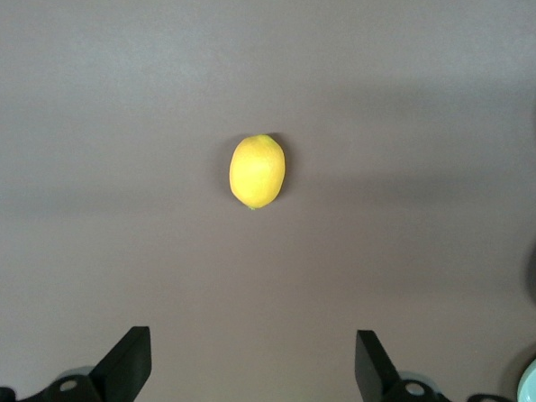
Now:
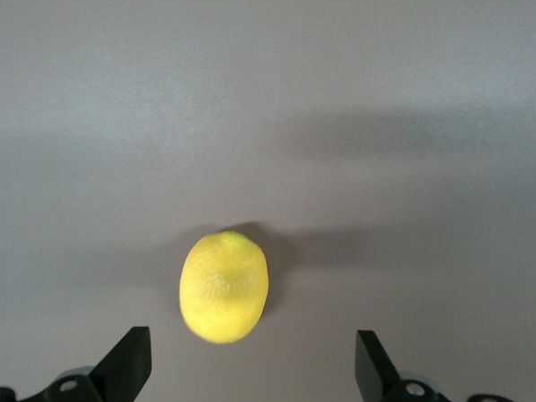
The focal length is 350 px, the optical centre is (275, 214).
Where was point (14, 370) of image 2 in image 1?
[114, 230]
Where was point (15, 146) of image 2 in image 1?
[123, 75]
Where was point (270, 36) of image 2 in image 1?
[293, 6]
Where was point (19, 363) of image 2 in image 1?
[117, 225]
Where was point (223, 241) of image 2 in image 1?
[259, 139]
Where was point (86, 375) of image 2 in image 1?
on the gripper
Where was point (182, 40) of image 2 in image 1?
[235, 6]
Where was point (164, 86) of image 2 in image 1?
[222, 37]
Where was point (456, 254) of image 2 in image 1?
[408, 159]
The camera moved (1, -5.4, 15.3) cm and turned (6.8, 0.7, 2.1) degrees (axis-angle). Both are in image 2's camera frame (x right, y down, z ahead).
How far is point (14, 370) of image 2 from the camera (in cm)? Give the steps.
Match in image 1: (114, 230)
Lens distortion: small
Without the rotation = (114, 230) rotated by (-6.8, -0.7, -2.1) degrees = (108, 278)
Disparity in x = 108 - 14 = 94 px
Pixels from centre = 108 - 275 = -167 px
Depth = (focal length * move right - pixels from centre * move ahead) / disparity = (350 * 1 - (-167) * 15.3) / 94 = (350 - (-2555.1)) / 94 = 2905.1 / 94 = 30.9 cm
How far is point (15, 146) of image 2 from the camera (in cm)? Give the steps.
Match in image 1: (123, 75)
Lens distortion: small
Without the rotation = (123, 75) rotated by (-6.8, -0.7, -2.1) degrees = (120, 126)
Disparity in x = 120 - 15 = 105 px
Pixels from centre = 120 - 275 = -155 px
Depth = (focal length * move right - pixels from centre * move ahead) / disparity = (350 * 1 - (-155) * 15.3) / 105 = (350 - (-2371.5)) / 105 = 2721.5 / 105 = 25.9 cm
